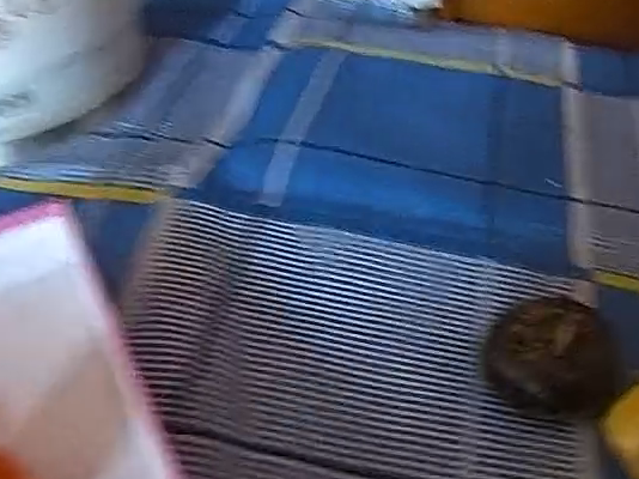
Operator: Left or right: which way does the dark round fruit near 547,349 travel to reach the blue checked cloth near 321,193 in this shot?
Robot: Left.
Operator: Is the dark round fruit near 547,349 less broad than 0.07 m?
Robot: Yes.
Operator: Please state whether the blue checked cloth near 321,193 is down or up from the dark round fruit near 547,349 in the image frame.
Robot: Up.
